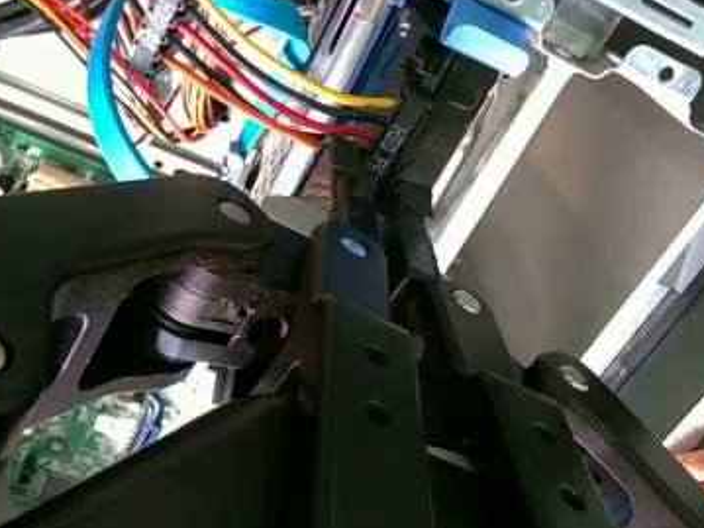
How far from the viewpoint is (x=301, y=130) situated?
6.71 inches

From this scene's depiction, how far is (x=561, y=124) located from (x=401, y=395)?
0.23m

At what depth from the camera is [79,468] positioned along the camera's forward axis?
0.41 metres

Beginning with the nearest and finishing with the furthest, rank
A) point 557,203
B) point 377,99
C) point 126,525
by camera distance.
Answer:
point 126,525 → point 377,99 → point 557,203

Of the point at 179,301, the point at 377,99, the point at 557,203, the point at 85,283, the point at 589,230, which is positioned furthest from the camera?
the point at 557,203

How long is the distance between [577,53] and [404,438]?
0.11 metres

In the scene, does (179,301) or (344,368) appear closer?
(344,368)

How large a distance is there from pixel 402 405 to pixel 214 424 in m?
0.02

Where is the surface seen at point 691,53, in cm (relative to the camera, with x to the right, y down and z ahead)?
(6.9, -4.3, 15.9)

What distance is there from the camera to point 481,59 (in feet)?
0.51

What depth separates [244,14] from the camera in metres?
0.19

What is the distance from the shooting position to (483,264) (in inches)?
12.73

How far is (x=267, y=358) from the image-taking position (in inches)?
4.67

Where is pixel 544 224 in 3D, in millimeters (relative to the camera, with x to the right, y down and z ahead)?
(69, -14, 283)

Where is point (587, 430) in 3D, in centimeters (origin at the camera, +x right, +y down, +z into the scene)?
(3.4, 2.4, 11.4)

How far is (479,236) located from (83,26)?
0.18m

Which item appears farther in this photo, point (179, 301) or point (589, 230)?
point (589, 230)

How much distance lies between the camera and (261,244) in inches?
4.56

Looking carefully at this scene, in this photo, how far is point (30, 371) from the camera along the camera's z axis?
0.07 m

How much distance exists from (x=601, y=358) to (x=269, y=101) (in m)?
0.10

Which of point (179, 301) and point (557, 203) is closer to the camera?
point (179, 301)

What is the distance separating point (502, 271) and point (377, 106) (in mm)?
148

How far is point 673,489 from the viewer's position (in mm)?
105
